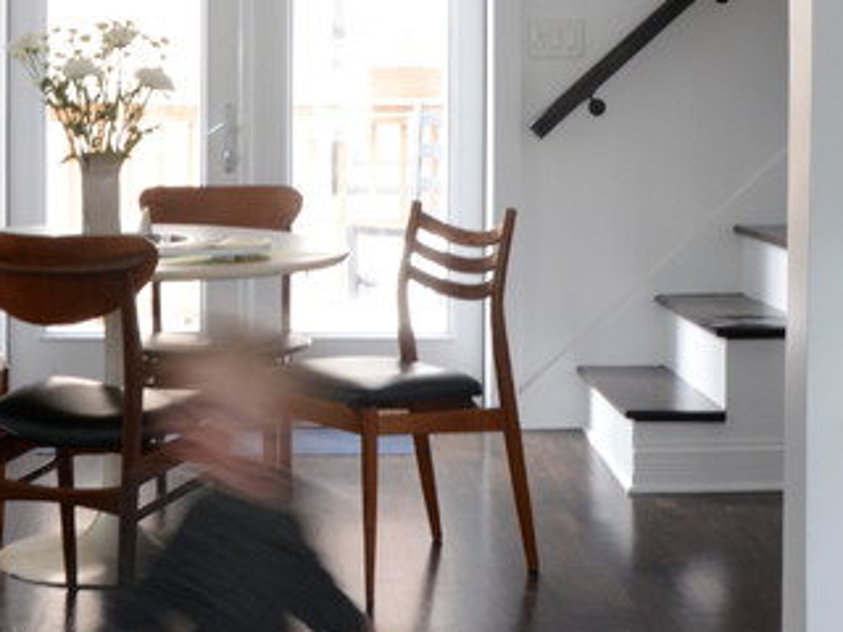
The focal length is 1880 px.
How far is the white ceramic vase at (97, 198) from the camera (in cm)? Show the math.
Edges: (100, 152), (105, 235)
Real size ~ 21.3 cm
Size in the image = sqrt((105 - 100)**2 + (235 - 152)**2) = 83 px
Distance = focal length * real size / size in the image = 1880 * 21.3 / 83 = 482.5 cm
